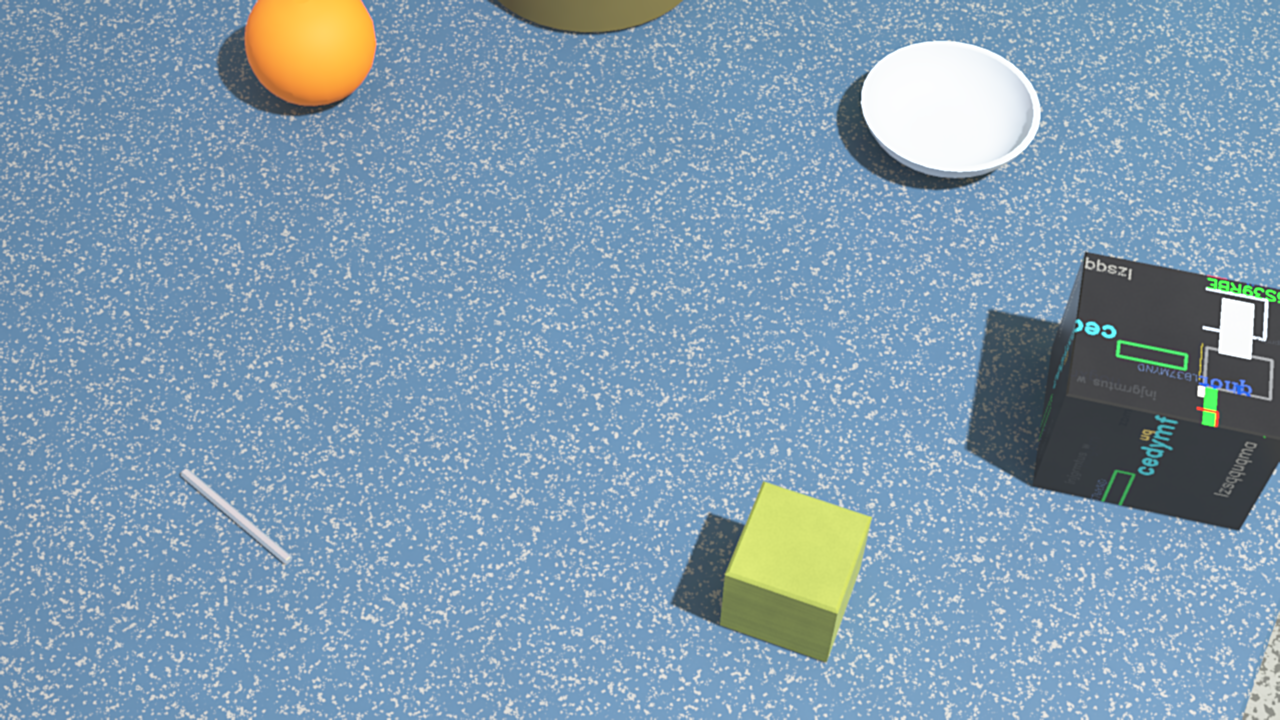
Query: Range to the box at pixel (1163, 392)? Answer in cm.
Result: The estimated depth of the box at pixel (1163, 392) from the camera is 69.5 centimetres.
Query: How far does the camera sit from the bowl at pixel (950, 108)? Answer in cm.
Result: Measured from the camera, the bowl at pixel (950, 108) is 87.8 centimetres away.
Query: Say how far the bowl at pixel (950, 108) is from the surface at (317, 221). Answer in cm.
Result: Straight-line distance, the bowl at pixel (950, 108) to the surface at (317, 221): 32.4 centimetres.
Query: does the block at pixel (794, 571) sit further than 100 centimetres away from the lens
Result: No.
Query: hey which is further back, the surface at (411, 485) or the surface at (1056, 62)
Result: Of the surface at (411, 485) and the surface at (1056, 62), the one farther from the camera is the surface at (1056, 62).
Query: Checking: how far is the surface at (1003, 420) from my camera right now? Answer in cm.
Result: Relative to the camera, the surface at (1003, 420) sits at a depth of 77.3 centimetres.
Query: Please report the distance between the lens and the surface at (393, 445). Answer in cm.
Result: The surface at (393, 445) lies at roughly 76.3 centimetres from the camera.
